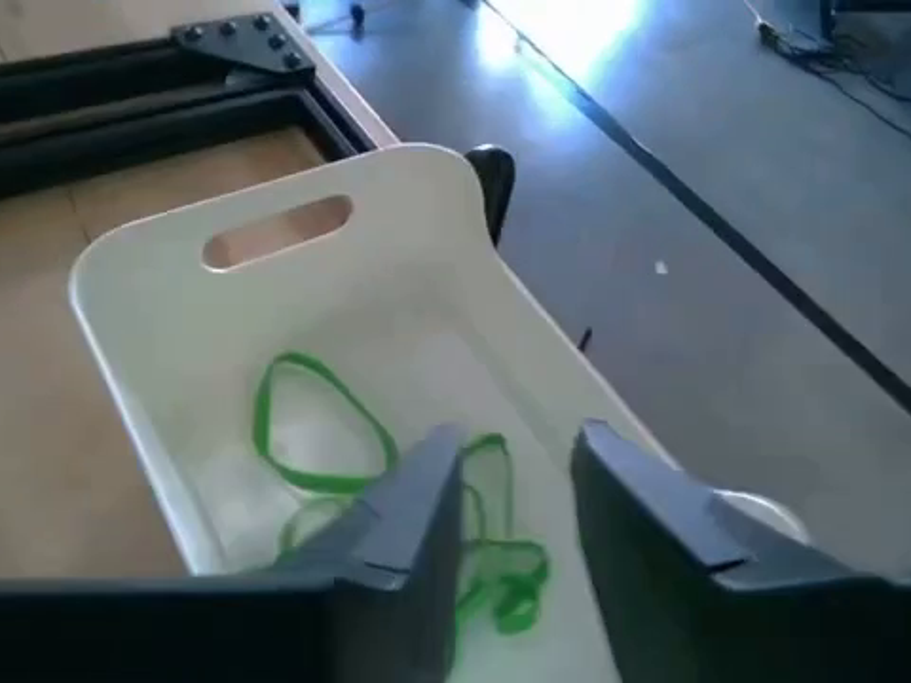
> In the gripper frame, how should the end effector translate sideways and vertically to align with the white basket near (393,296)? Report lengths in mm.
43 mm left; 20 mm down
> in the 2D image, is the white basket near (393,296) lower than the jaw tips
no
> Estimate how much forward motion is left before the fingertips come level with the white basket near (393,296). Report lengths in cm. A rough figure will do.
roughly 16 cm
